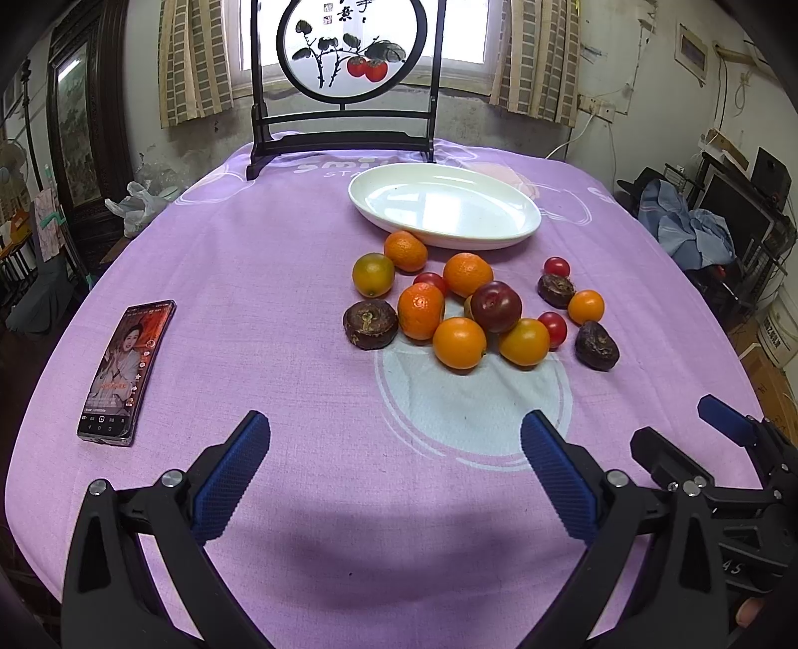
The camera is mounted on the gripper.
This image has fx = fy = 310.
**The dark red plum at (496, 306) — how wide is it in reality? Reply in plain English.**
The estimated width of the dark red plum at (496, 306) is 3.8 cm.

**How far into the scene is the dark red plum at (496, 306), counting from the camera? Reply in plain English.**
The dark red plum at (496, 306) lies at roughly 20.7 cm from the camera.

